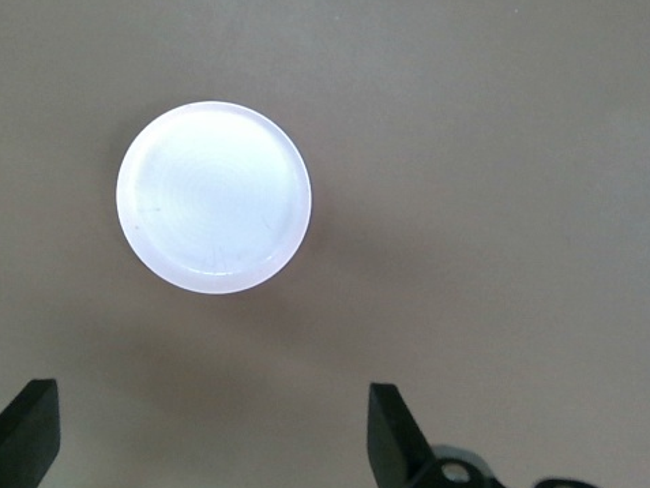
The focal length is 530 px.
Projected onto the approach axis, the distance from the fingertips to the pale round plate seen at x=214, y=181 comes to 35.4 cm.
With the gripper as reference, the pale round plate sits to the left.
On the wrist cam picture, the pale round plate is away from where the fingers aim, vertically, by 4.0 cm up.
